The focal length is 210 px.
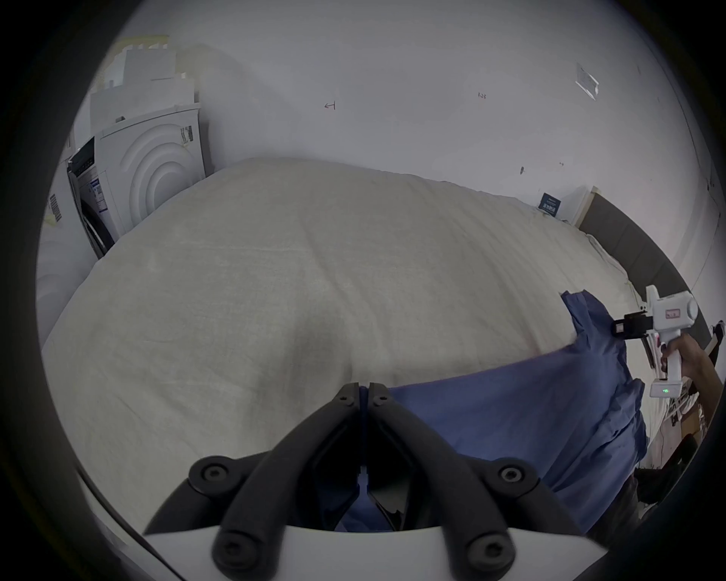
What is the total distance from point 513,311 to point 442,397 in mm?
228

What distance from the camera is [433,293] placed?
0.29 m

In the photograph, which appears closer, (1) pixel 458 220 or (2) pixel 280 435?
(2) pixel 280 435

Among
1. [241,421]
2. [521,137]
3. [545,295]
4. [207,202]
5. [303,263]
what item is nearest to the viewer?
[241,421]

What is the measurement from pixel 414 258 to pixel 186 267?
0.37 m

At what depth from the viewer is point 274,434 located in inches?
5.86

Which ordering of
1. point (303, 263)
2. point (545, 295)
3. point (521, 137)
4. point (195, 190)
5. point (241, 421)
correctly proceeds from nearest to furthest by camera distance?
point (241, 421), point (303, 263), point (545, 295), point (195, 190), point (521, 137)

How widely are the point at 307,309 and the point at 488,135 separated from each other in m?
1.09

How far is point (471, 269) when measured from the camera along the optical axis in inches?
13.61

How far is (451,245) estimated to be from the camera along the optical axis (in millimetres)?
393

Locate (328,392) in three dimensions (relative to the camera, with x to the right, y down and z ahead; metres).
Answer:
(-0.032, 0.094, 0.184)

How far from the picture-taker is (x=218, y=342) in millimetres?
198

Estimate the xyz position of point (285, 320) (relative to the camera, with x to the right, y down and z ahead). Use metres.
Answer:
(-0.089, 0.033, 0.232)

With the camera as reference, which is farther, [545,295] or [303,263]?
[545,295]

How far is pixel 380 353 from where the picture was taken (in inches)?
8.66

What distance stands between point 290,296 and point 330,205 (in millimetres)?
279

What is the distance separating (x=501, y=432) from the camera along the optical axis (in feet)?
0.47

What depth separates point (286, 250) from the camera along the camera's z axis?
31.7 centimetres

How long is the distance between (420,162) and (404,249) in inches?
29.01

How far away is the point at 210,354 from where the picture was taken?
186mm

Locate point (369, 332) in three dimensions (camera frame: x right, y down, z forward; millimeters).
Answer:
(7, 46, 236)

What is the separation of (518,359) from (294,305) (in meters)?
0.30
